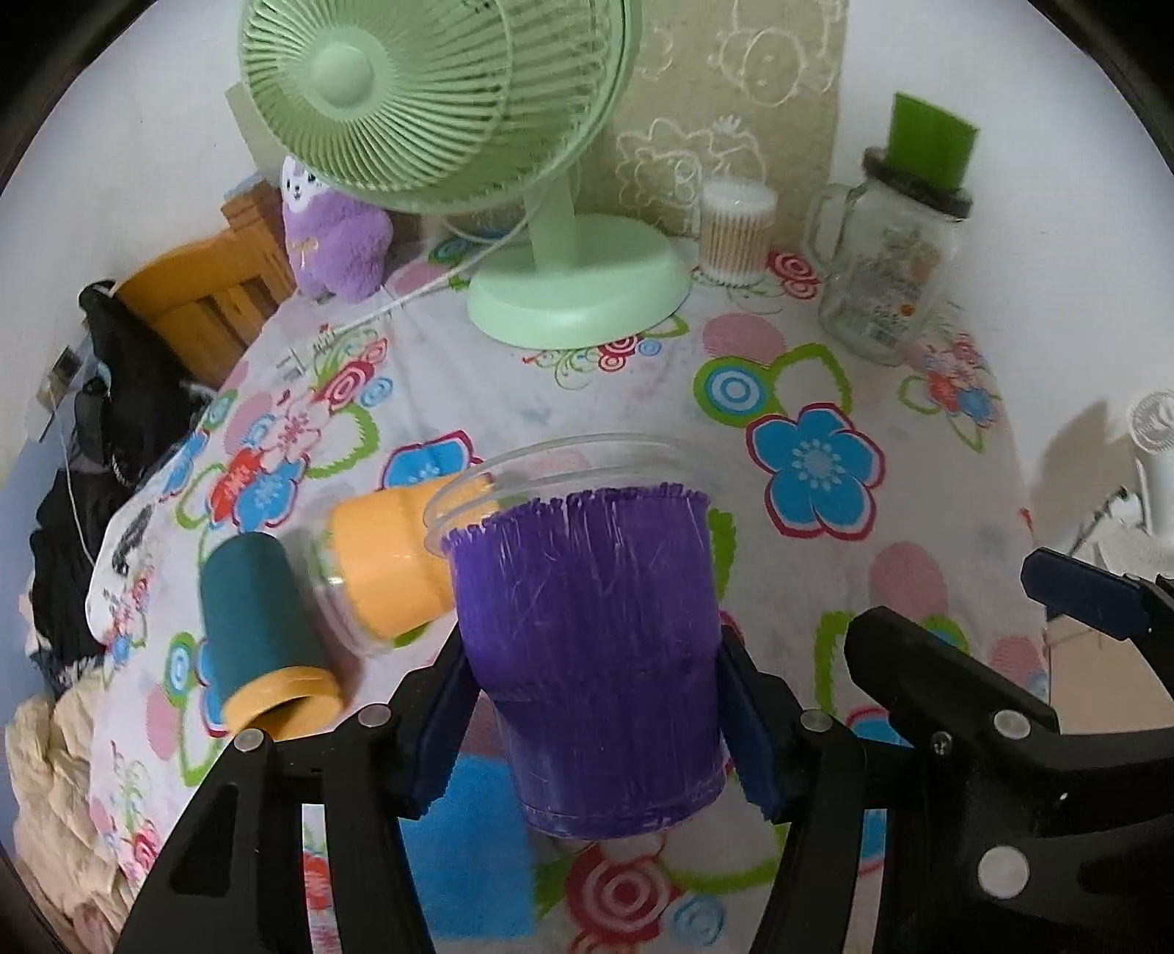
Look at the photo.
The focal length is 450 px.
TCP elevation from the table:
2.9 inches
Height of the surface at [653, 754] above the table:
4.3 inches
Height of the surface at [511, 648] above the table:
4.7 inches
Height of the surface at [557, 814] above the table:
4.1 inches
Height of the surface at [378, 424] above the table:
0.0 inches
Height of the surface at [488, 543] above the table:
5.0 inches
